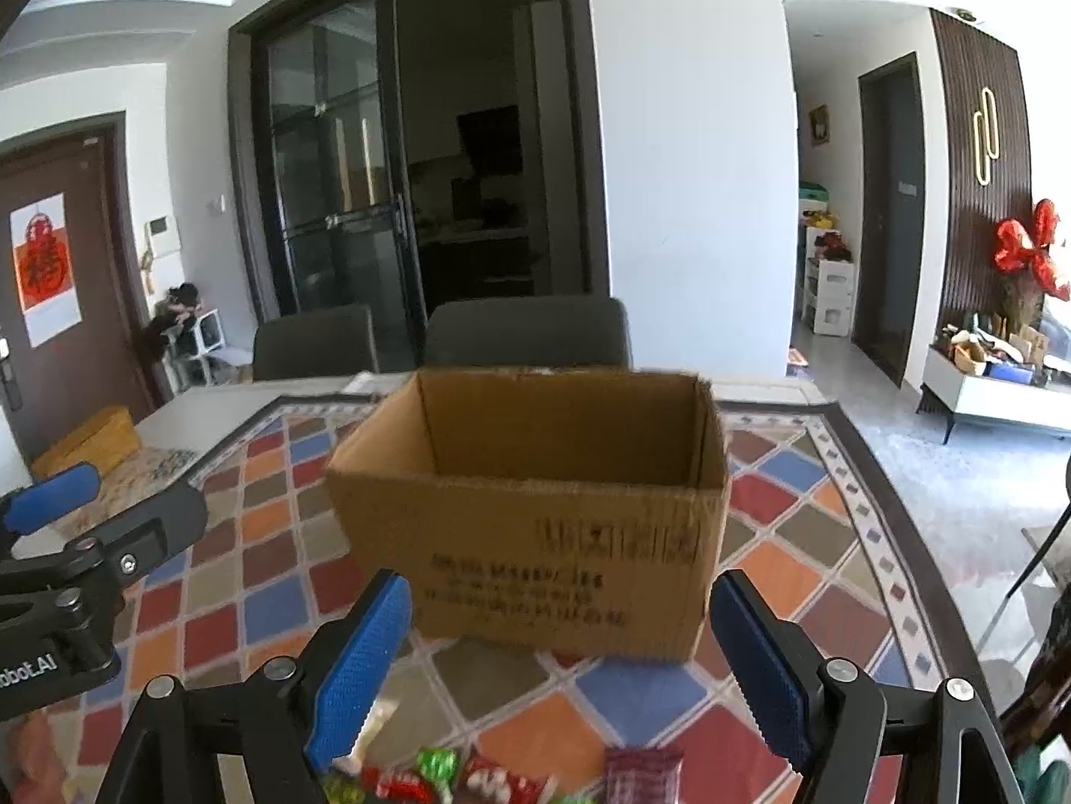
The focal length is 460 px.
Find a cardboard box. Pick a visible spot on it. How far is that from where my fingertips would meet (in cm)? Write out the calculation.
Where the fingertips would meet: pixel (563, 572), depth ≈ 12.9 cm
Cardboard box: pixel (543, 510), depth ≈ 22.8 cm
Forward = object depth − fingertip depth = 22.8 − 12.9 = 9.9 cm
Right of the fingertips ≈ -0.9 cm
Down from the fingertips ≈ -0.4 cm
Straight-line distance = √(forward² + right² + down²) = √(9.9² + (-0.9)² + (-0.4)²) = 9.9 cm
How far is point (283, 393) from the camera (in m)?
0.81
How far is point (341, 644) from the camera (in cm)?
7.9
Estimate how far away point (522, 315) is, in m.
0.78
